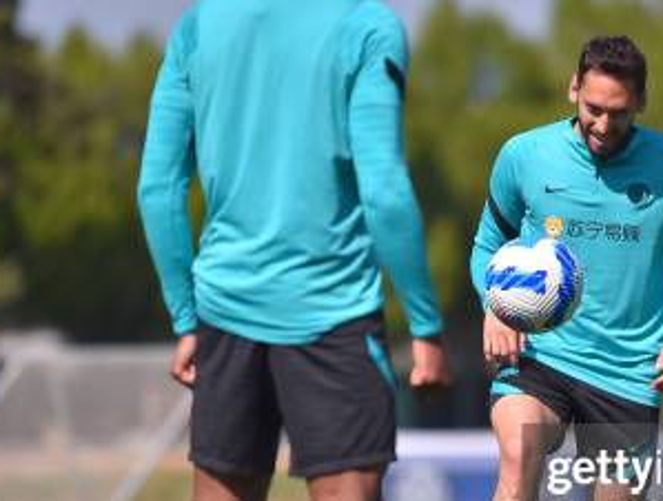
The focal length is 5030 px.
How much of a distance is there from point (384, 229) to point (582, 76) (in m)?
5.45

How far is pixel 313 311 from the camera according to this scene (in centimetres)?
1368

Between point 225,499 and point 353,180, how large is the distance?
963 millimetres

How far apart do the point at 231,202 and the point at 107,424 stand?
143 ft

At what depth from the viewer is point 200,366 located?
1394 centimetres

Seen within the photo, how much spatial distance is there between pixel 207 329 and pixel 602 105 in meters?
4.94

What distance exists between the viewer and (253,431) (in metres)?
13.9

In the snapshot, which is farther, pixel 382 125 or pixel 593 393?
pixel 593 393

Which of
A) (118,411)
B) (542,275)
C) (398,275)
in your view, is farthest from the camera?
(118,411)

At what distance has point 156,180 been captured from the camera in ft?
45.8

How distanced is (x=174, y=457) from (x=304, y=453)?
5379 cm

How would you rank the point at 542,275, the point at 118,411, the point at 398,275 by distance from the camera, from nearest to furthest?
the point at 398,275, the point at 542,275, the point at 118,411

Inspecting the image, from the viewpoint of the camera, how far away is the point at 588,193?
62.4 feet

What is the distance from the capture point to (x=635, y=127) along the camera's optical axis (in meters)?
19.4

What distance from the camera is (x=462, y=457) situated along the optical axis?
62.8 meters

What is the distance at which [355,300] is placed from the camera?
1373cm

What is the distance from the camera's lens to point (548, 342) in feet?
62.9

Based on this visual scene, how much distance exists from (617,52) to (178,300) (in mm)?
4935

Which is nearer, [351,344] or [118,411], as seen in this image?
[351,344]

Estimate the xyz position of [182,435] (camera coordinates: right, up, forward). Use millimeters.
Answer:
(-1787, -2228, 60505)

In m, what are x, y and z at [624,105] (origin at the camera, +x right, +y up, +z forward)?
(1.09, 0.54, 18.65)

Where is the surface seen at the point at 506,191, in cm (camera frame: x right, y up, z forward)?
(68, 23, 1956)

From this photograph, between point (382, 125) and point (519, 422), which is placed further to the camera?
point (519, 422)
